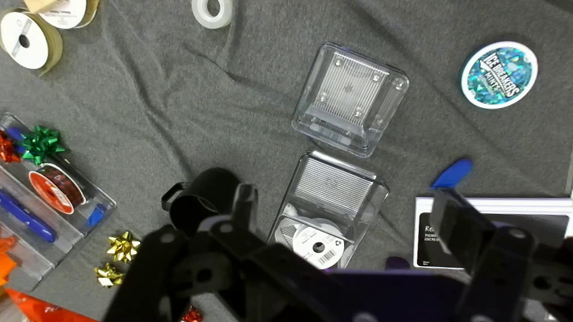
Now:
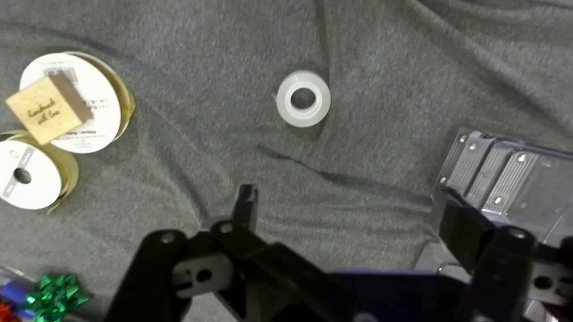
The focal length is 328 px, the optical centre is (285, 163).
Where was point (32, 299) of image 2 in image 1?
[24, 137]
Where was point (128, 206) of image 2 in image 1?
[94, 81]
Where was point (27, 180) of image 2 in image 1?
[27, 45]
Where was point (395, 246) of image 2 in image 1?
[287, 150]
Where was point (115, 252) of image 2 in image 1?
[85, 117]
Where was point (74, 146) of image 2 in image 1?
[56, 22]
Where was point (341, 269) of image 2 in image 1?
[245, 162]
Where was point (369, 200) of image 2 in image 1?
[266, 104]
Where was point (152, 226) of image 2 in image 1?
[110, 100]
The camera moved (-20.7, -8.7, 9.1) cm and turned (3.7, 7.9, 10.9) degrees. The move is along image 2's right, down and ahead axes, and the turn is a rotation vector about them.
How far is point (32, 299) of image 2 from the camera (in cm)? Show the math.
Match in image 1: (24, 137)
Lens distortion: small
Without the rotation = (24, 137) rotated by (-3.7, -7.9, -10.9) degrees = (-58, 217)
Disparity in x = -58 - 32 = -90 px
Pixels from centre = -58 - 285 = -343 px
Depth = (focal length * move right - pixels from centre * move ahead) / disparity = (328 * (-20.7) - (-343) * 9.1) / (-90) = (-6789.6 - (-3121.3)) / (-90) = -3668.3 / (-90) = 40.8 cm
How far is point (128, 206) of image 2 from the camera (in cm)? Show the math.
Match in image 1: (94, 81)
Lens distortion: small
Without the rotation = (94, 81) rotated by (-3.7, -7.9, -10.9) degrees = (19, 141)
Disparity in x = 19 - 128 = -109 px
Pixels from centre = 19 - 285 = -266 px
Depth = (focal length * move right - pixels from centre * move ahead) / disparity = (328 * (-20.7) - (-266) * 9.1) / (-109) = (-6789.6 - (-2420.6)) / (-109) = -4369 / (-109) = 40.1 cm
